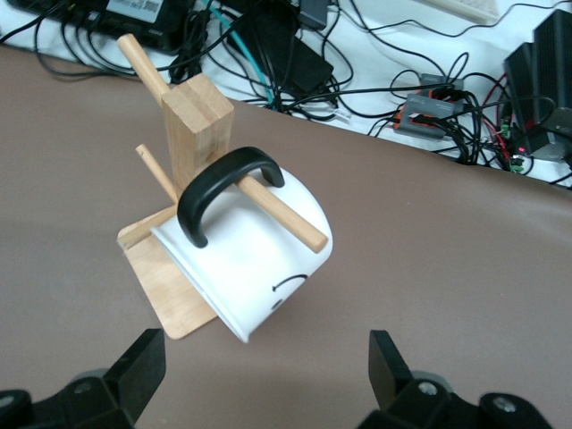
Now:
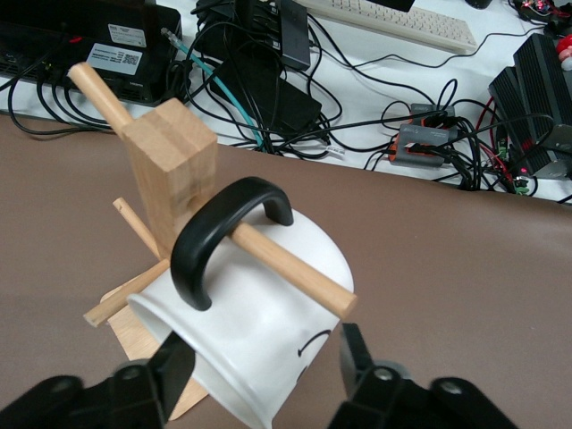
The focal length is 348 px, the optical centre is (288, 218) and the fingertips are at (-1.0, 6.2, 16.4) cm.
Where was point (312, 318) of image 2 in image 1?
[290, 262]
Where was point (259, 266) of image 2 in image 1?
[259, 210]
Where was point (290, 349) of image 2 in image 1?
[266, 284]
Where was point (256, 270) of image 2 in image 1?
[255, 213]
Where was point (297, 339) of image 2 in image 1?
[273, 277]
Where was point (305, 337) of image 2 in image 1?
[281, 277]
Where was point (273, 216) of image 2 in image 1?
[267, 178]
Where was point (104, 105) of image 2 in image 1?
[146, 75]
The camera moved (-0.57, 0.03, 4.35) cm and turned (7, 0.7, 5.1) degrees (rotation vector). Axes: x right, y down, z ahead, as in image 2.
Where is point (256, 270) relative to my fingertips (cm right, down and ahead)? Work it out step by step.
Same point in image 1: (255, 213)
Lens distortion: small
Without the rotation = (255, 213) rotated by (-7, -0.7, -5.1) degrees = (252, 259)
Parallax in y = 259 - 270 = -11 px
Pixels from centre = 259 - 218 = 41 px
Depth = (focal length * move down - pixels from centre * move ahead) / parallax = (348 * 0.03 - 41 * 4.35) / (-11) = (10.44 - 178.35) / (-11) = -167.91 / (-11) = 15.3 cm
Right of the camera = (x - centre x) * depth / focal length = (256 - 288) * 15.3 / 348 = -1.4 cm
Down from the camera = (y - centre y) * depth / focal length = (270 - 218) * 15.3 / 348 = 2.3 cm
From the fingertips = (right, down, depth) - fingertips = (-1.4, 2.3, 15.3) - (-1.0, 6.2, 16.4) = (-0.4, -3.9, -1.1) cm
Between the fingers? no
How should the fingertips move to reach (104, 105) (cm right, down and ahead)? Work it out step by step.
Same point in image 1: (146, 75)
Lens distortion: small
Without the rotation = (146, 75) rotated by (-7, -0.7, -5.1) degrees = (137, 135)
Parallax in x = 137 - 104 = 33 px
Pixels from centre = 137 - 288 = -151 px
Depth = (focal length * move right - pixels from centre * move ahead) / parallax = (348 * (-0.57) - (-151) * 4.35) / 33 = (-198.36 - (-656.85)) / 33 = 458.49 / 33 = 13.9 cm
Right of the camera ~ -7.5 cm
Down from the camera ~ -4.5 cm
From the fingertips = (right, down, depth) - fingertips = (-7.5, -4.5, 13.9) - (-1.0, 6.2, 16.4) = (-6.5, -10.7, -2.5) cm
Between the fingers? no
